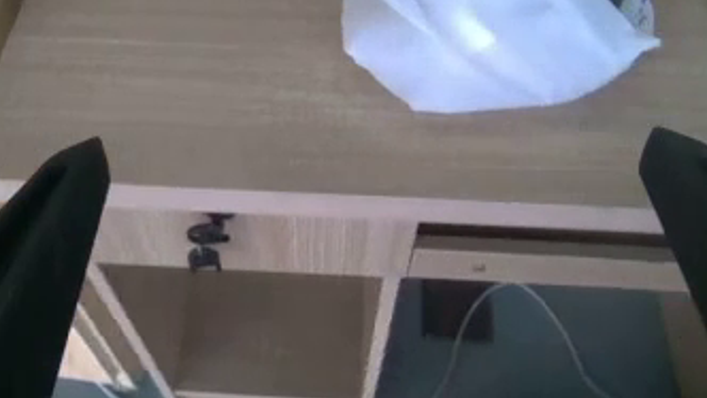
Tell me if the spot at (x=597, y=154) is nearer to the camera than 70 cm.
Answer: Yes
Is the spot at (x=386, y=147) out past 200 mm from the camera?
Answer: Yes
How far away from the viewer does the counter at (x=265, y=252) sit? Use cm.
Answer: The estimated depth of the counter at (x=265, y=252) from the camera is 53.6 cm.
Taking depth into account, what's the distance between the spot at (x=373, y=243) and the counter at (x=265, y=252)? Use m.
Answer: The spot at (x=373, y=243) and the counter at (x=265, y=252) sit about 0.082 m from each other.
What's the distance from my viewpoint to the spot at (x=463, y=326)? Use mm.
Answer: The distance between the lens and the spot at (x=463, y=326) is 1144 mm.
